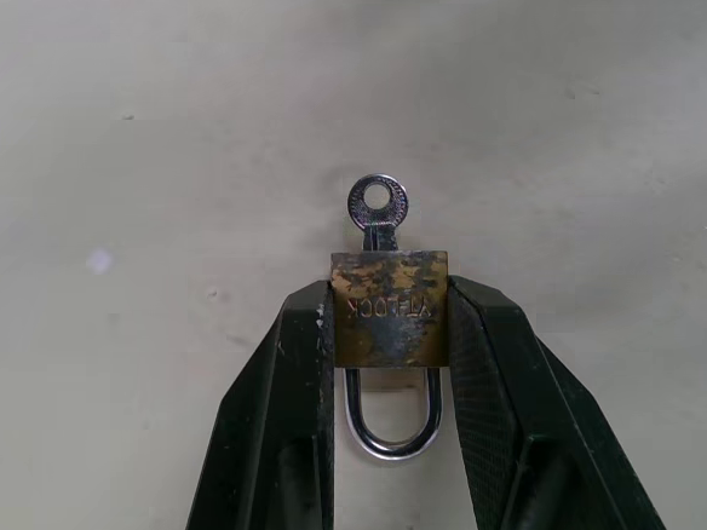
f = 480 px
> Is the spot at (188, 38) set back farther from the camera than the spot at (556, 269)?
yes
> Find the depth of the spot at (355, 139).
11.5 cm
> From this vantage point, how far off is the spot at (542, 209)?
10.8 cm
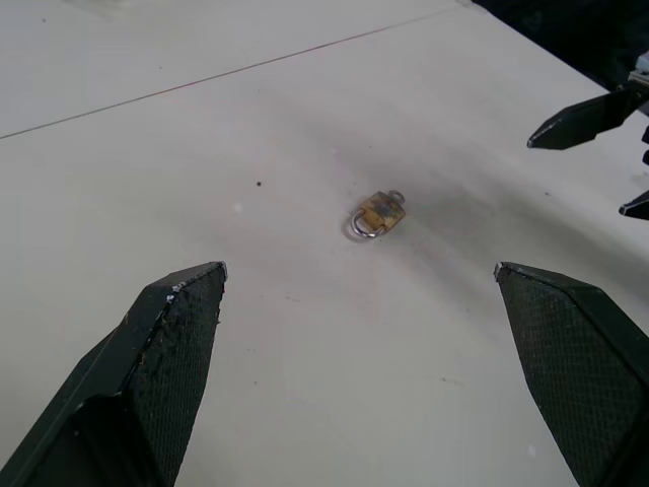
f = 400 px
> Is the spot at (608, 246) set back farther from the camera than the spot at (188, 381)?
yes
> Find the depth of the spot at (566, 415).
7.3 cm
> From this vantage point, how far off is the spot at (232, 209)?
20.4 cm
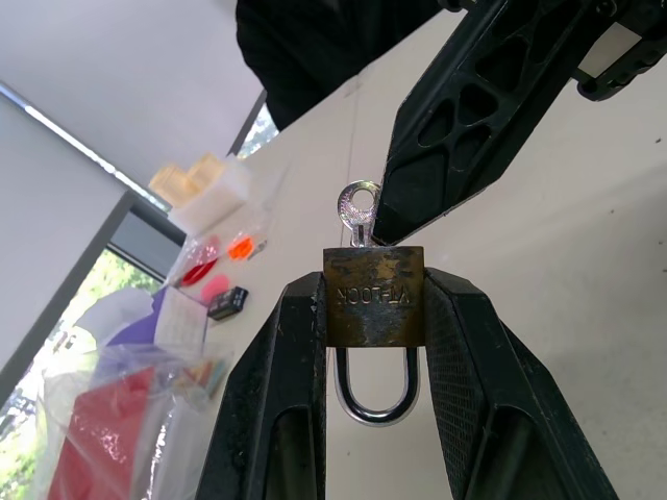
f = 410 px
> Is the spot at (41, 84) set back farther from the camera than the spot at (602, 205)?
yes
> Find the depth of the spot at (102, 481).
27.6 cm
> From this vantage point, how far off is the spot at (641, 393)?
16.1 cm
